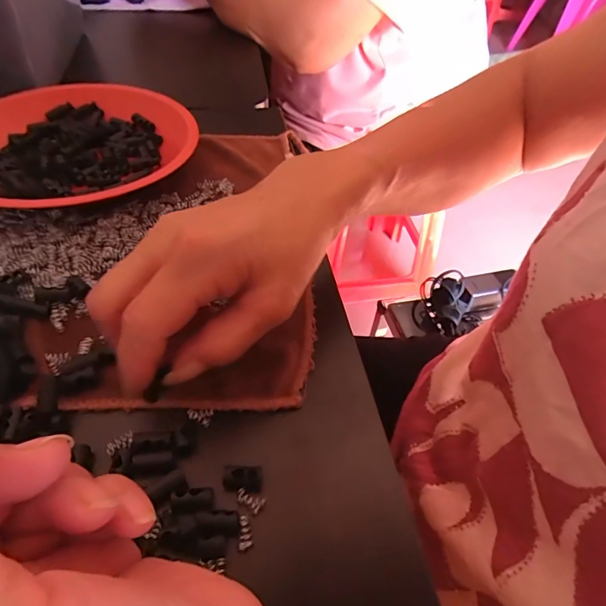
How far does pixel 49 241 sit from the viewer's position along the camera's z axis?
0.297m

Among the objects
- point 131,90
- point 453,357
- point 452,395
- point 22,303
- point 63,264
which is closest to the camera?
point 22,303

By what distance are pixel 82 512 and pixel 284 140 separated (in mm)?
354

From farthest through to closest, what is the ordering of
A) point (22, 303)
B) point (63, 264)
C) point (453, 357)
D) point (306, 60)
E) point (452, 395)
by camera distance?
point (306, 60) → point (453, 357) → point (452, 395) → point (63, 264) → point (22, 303)

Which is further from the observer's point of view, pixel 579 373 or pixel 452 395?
pixel 452 395

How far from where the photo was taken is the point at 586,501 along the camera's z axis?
0.566 feet

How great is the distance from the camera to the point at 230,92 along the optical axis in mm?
676

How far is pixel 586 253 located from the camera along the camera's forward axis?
0.192m

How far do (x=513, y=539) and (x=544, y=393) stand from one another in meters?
0.080

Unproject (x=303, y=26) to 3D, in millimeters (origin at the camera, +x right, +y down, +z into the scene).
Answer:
(0, -341, 536)

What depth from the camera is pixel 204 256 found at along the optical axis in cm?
17.8

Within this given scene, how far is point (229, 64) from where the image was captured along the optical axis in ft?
2.055

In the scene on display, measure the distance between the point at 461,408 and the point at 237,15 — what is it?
0.638 metres

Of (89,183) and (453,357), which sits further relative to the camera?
(453,357)

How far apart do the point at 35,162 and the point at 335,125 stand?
551mm

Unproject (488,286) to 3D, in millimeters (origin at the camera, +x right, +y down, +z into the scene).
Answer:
(371, -34, 869)

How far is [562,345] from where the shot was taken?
0.639 feet

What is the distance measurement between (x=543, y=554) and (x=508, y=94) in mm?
293

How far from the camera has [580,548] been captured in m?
0.174

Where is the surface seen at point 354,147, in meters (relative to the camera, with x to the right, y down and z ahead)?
(0.031, -0.094, 0.262)

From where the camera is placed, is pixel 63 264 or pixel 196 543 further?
pixel 63 264

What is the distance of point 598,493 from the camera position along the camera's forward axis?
0.550ft

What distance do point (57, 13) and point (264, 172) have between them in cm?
52.9
